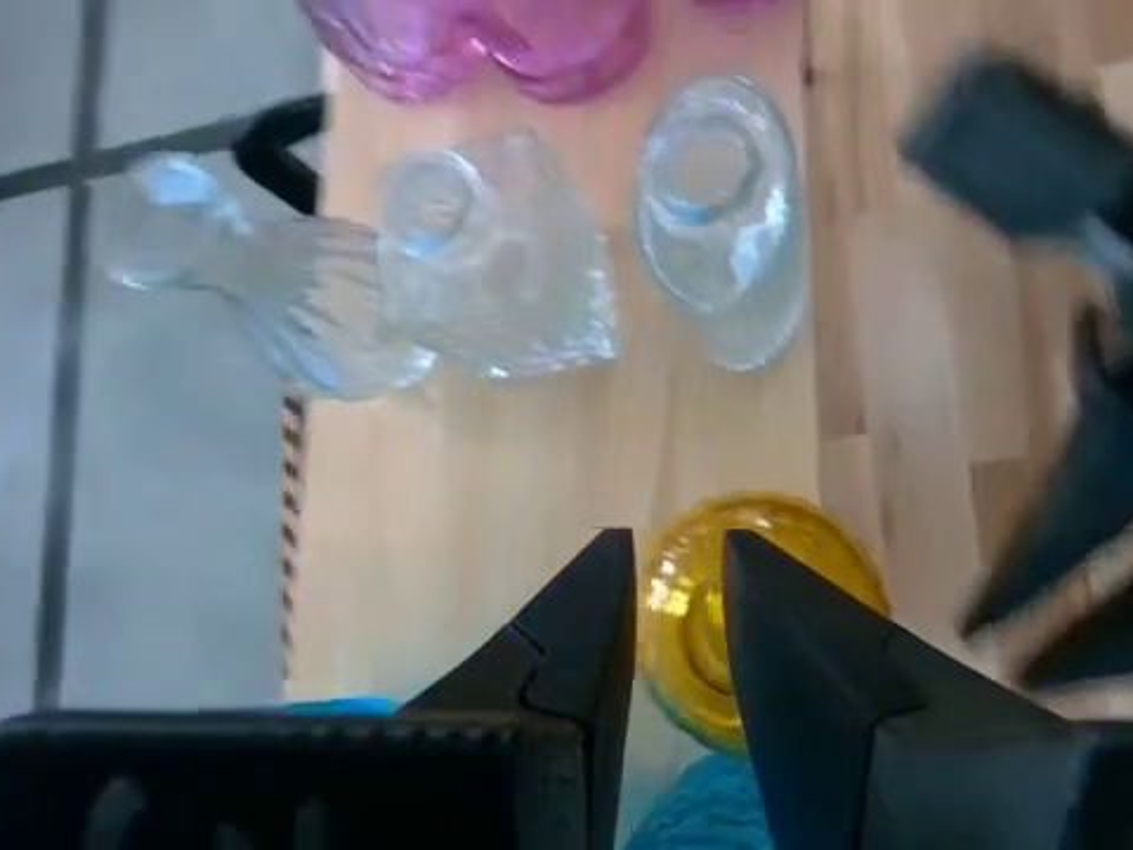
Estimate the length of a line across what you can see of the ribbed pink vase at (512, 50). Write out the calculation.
True span ≈ 12.0 cm
Opposite edges: (331, 50), (645, 50)
Span in pixels = 645 - 331 = 314 px
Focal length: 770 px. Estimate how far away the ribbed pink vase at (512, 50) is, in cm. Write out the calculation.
Depth = focal length · true span / span in pixels = 770 · 12.0 / 314 = 29.4 cm
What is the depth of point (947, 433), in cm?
37.4
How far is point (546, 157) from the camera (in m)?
0.219
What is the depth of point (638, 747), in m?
0.245
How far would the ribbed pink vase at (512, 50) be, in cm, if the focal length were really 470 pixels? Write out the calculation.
Depth = focal length · true span / span in pixels = 470 · 12.0 / 314 = 18.0 cm
